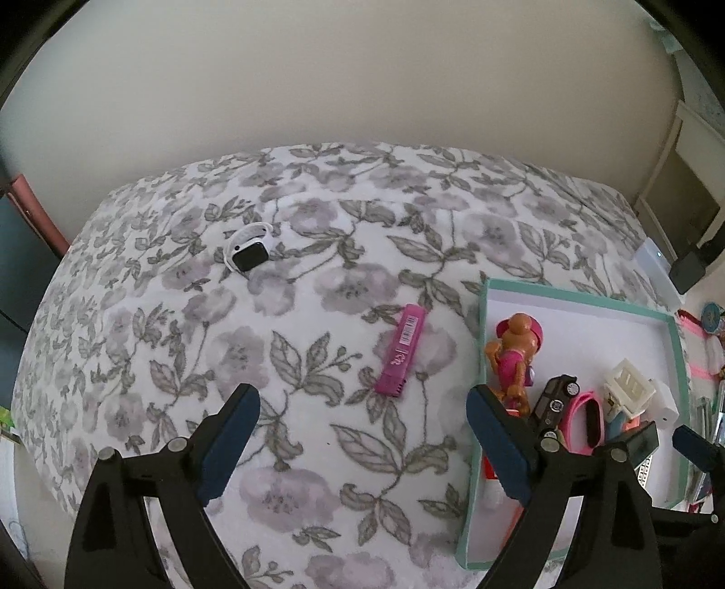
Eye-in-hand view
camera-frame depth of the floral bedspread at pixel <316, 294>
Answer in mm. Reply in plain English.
The floral bedspread at pixel <316, 294> sits 264 mm from the camera.
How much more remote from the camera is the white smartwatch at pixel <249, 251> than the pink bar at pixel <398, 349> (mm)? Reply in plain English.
With the pink bar at pixel <398, 349> set to zero depth, the white smartwatch at pixel <249, 251> sits at 48 mm.
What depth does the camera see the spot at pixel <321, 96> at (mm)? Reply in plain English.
The camera is separated from the spot at pixel <321, 96> by 363 mm.
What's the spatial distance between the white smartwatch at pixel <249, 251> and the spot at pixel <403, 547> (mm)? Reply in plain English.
A string stretched from the white smartwatch at pixel <249, 251> to the spot at pixel <403, 547> would measure 302 mm.
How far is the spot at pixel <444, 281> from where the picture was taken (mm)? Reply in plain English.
In camera coordinates, the spot at pixel <444, 281> has a depth of 259 mm.
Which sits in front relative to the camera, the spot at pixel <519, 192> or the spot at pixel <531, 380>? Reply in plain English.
Between the spot at pixel <531, 380> and the spot at pixel <519, 192>, the nearer to the camera turns out to be the spot at pixel <531, 380>.
